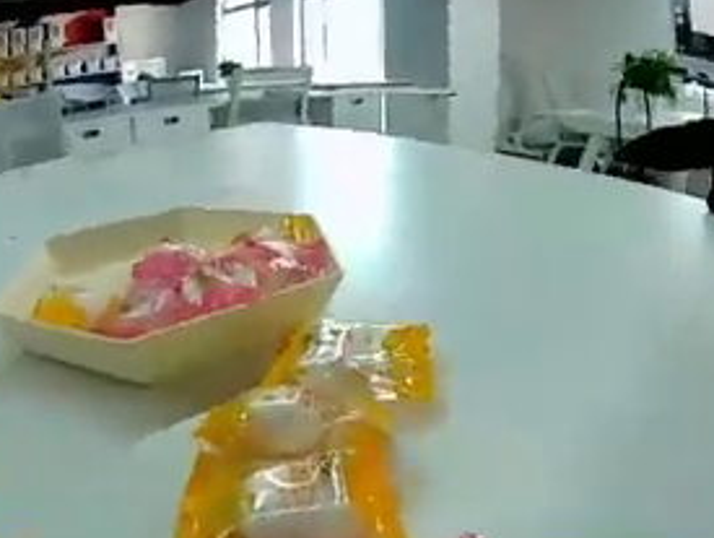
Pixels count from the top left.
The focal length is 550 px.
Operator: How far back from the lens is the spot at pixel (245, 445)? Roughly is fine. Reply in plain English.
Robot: By my estimate, the spot at pixel (245, 445) is 7 inches from the camera.
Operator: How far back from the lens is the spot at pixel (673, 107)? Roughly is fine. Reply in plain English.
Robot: By my estimate, the spot at pixel (673, 107) is 97 inches from the camera.
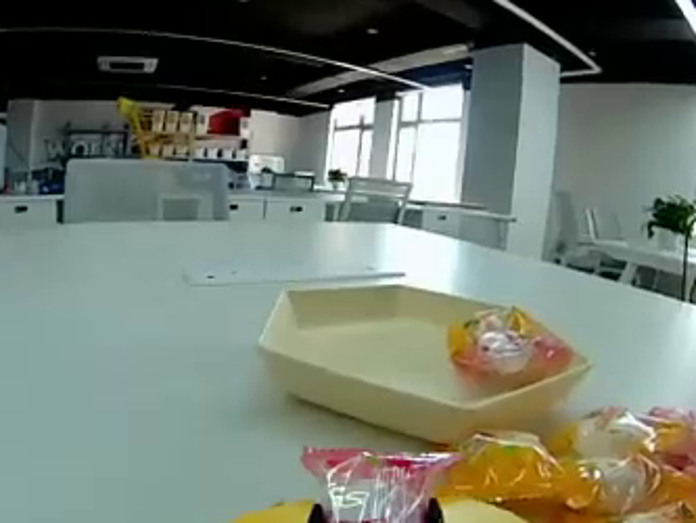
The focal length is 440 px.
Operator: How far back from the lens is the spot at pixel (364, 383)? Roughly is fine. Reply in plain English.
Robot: By my estimate, the spot at pixel (364, 383) is 8 inches from the camera.
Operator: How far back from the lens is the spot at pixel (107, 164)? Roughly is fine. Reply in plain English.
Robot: By my estimate, the spot at pixel (107, 164) is 38 inches from the camera.
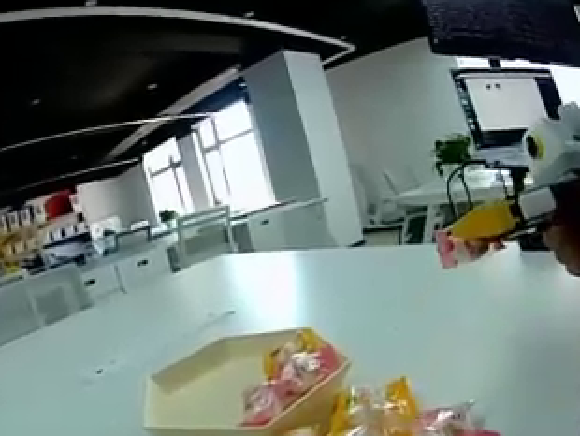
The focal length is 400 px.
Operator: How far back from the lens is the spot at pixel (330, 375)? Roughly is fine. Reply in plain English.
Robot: By my estimate, the spot at pixel (330, 375) is 13 inches from the camera.
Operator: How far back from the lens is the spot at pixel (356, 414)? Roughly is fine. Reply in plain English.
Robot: By my estimate, the spot at pixel (356, 414) is 11 inches from the camera.
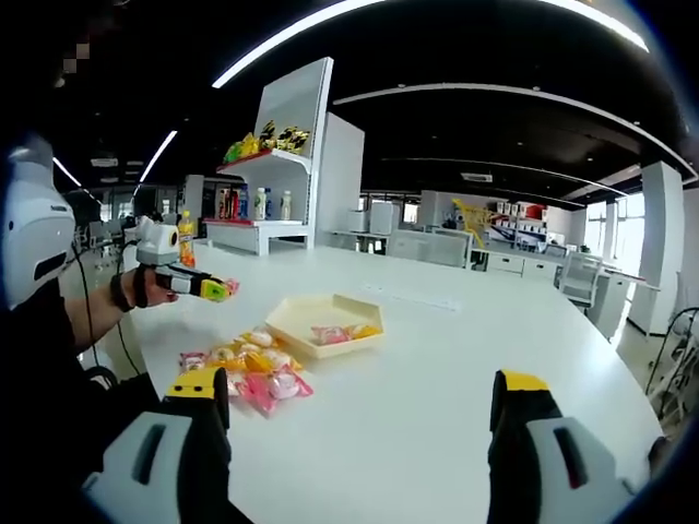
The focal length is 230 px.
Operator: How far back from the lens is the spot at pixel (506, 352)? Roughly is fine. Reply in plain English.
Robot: By my estimate, the spot at pixel (506, 352) is 13 inches from the camera.
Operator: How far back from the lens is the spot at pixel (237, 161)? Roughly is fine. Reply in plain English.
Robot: By my estimate, the spot at pixel (237, 161) is 46 inches from the camera.
